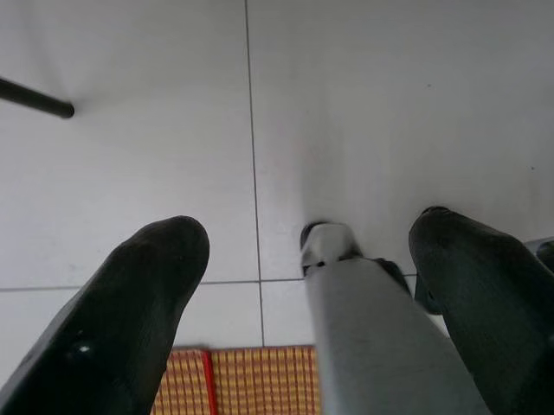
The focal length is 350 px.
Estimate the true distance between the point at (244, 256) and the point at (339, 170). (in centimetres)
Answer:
22.8
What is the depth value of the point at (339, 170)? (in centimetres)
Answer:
61.4
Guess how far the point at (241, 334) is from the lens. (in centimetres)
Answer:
64.4
